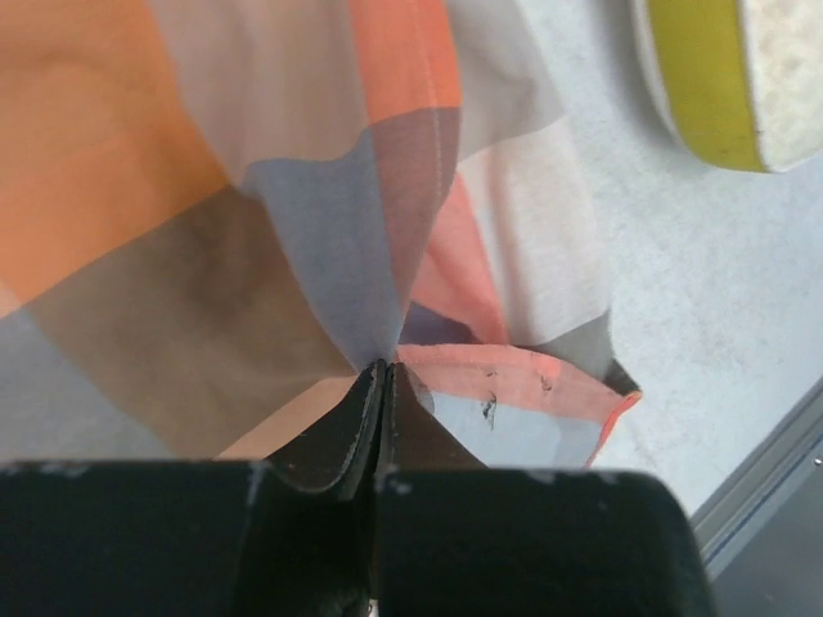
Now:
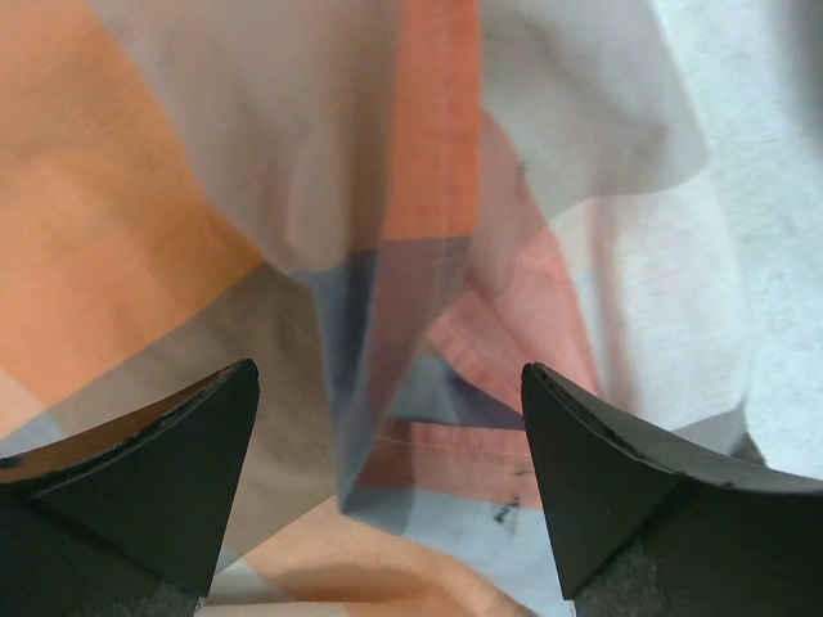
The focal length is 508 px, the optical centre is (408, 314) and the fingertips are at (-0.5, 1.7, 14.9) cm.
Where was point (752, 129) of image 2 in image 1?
[592, 111]
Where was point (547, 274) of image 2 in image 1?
[456, 209]
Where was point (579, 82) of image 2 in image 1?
[474, 51]
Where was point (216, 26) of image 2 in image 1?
out of view
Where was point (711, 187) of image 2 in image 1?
[567, 131]
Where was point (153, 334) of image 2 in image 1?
[137, 230]
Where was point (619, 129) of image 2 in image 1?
[502, 88]
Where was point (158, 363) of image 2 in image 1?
[141, 255]
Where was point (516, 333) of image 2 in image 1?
[436, 251]
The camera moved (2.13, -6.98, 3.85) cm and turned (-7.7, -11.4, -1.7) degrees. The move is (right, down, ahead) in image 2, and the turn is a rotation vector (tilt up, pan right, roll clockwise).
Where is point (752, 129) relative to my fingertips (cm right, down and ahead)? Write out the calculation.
Same point in image 1: (592, 111)
Lens distortion: small
Without the rotation = (592, 111) rotated by (7.7, 11.4, 1.7) degrees = (744, 8)
Shift in y = 8 - 129 = -121 px
Pixels from centre = 8 - 314 = -306 px
Depth = (focal length · move down - pixels from centre · move ahead) / shift = (508 · (-6.98) - (-306) · 3.85) / (-121) = (-3545.84 - (-1178.1)) / (-121) = -2367.74 / (-121) = 19.6 cm
Right of the camera ≈ 13.5 cm
Down from the camera ≈ -7.3 cm
From the fingertips = (right, down, depth) - fingertips = (13.5, -7.3, 19.6) - (-0.5, 1.7, 14.9) = (14.0, -9.0, 4.7) cm
Between the fingers? no
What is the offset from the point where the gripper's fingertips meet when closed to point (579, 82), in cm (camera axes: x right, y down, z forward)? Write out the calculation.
Same point in image 1: (474, 51)
Lens distortion: small
Without the rotation = (474, 51) rotated by (7.7, 11.4, 1.7) degrees = (602, -56)
Shift in y = -56 - 82 = -138 px
Pixels from centre = -56 - 314 = -370 px
Depth = (focal length · move down - pixels from centre · move ahead) / shift = (508 · (-6.98) - (-370) · 3.85) / (-138) = (-3545.84 - (-1424.5)) / (-138) = -2121.34 / (-138) = 15.4 cm
Right of the camera = (x - centre x) · depth / focal length = (579 - 408) · 15.4 / 508 = 5.2 cm
Down from the camera = (y - centre y) · depth / focal length = (82 - 314) · 15.4 / 508 = -7.0 cm
From the fingertips = (right, down, depth) - fingertips = (5.2, -7.0, 15.4) - (-0.5, 1.7, 14.9) = (5.7, -8.7, 0.5) cm
Between the fingers? no
